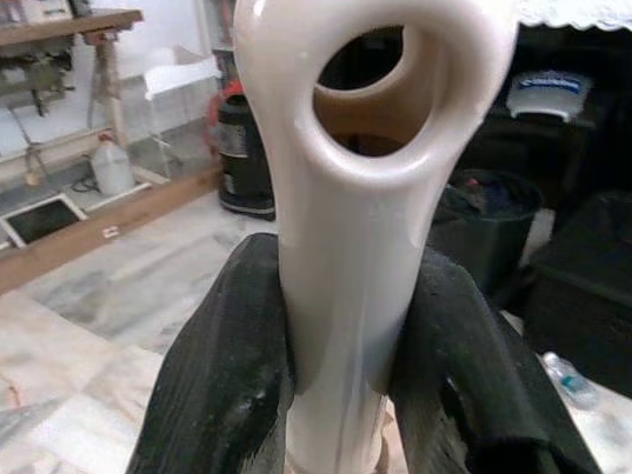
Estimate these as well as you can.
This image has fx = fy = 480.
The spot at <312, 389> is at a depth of 83 mm.
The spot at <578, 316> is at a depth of 952 mm.
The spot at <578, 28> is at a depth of 1084 mm.
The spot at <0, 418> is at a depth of 993 mm.
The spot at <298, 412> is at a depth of 91 mm.
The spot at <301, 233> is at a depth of 64 mm.
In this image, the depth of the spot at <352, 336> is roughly 72 mm.
